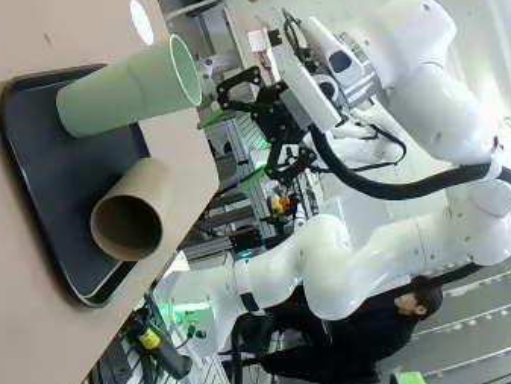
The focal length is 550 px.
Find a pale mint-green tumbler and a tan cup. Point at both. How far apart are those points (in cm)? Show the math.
Pale mint-green tumbler: pixel (155, 82), depth ≈ 58.3 cm
Tan cup: pixel (128, 219), depth ≈ 68.8 cm
Gap in the image plane ≈ 15.9 cm
Depth gap = 68.8 − 58.3 = 10.5 cm
Straight-line distance = √(gap in the image plane² + depth gap²) = √(15.9² + 10.5²) = 19.1 cm
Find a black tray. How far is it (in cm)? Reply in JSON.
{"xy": [64, 173], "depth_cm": 61.0}
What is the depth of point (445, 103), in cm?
62.3
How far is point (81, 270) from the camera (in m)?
0.586
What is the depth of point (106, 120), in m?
0.621
